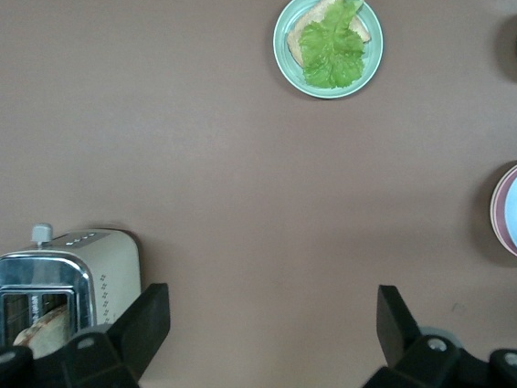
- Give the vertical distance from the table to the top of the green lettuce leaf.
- 0.032 m
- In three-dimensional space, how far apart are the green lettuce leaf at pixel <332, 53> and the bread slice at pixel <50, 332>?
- 0.609 m
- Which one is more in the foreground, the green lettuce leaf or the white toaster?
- the white toaster
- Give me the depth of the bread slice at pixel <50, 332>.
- 0.482 m
